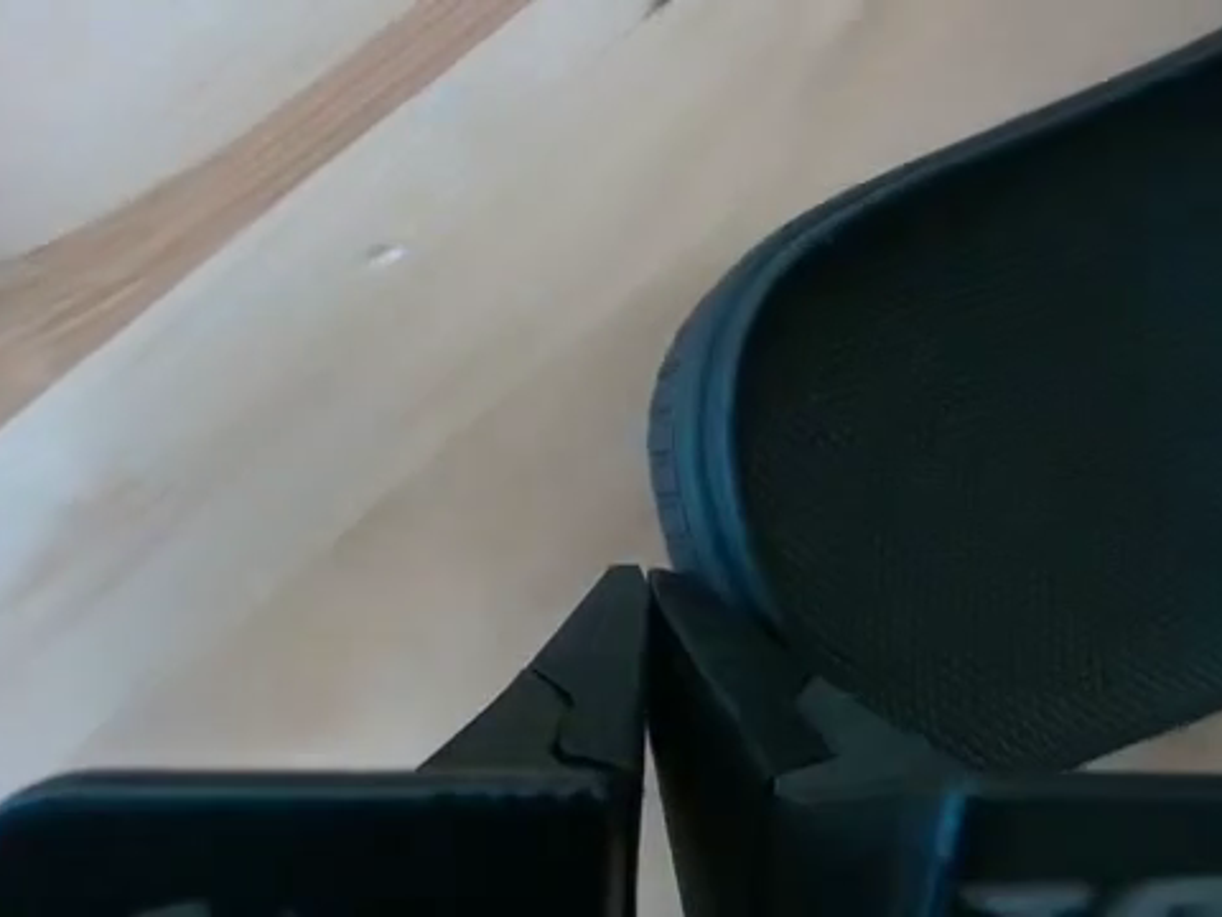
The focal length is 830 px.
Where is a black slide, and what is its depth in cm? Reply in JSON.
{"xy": [1022, 408], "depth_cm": 12.5}
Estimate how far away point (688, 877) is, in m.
0.082
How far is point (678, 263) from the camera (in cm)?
12.4
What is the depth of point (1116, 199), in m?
0.125
